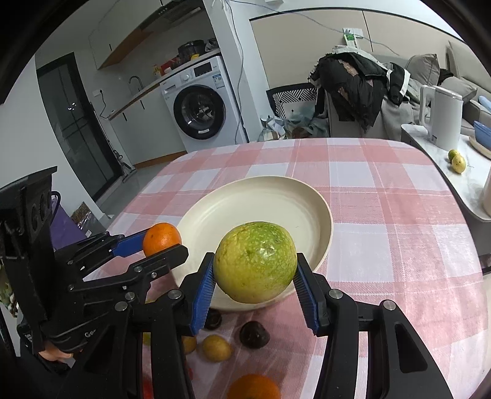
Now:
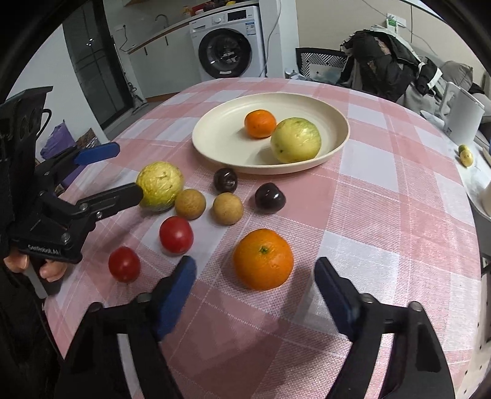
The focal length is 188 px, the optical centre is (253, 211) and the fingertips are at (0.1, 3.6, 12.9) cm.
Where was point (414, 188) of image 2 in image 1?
[411, 265]
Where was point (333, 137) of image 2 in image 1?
[316, 231]
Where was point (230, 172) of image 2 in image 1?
[213, 311]
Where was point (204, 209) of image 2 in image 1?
[196, 347]
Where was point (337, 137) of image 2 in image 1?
[320, 231]
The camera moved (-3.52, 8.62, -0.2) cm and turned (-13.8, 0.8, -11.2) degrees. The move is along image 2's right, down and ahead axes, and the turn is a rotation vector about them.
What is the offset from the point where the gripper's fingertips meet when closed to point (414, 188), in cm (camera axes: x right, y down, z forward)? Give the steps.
In image 1: (411, 265)
Lens distortion: too large to triangulate
Estimated depth ≈ 17.2 cm
Right of the camera ≈ 20.3 cm
Down from the camera ≈ -2.9 cm
Offset = (right, down, depth) - fingertips = (20.3, -2.9, 17.2) - (0.1, 3.6, 12.9) = (20.2, -6.5, 4.3) cm
If I closed now, would that point be between the fingertips? no
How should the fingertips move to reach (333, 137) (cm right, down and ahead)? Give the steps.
In image 1: (316, 231)
Lens distortion: too large to triangulate
Estimated depth ≈ 22.6 cm
Right of the camera ≈ 10.8 cm
Down from the camera ≈ -10.2 cm
Offset = (right, down, depth) - fingertips = (10.8, -10.2, 22.6) - (0.1, 3.6, 12.9) = (10.7, -13.8, 9.7) cm
If I closed now, would that point be between the fingertips? no
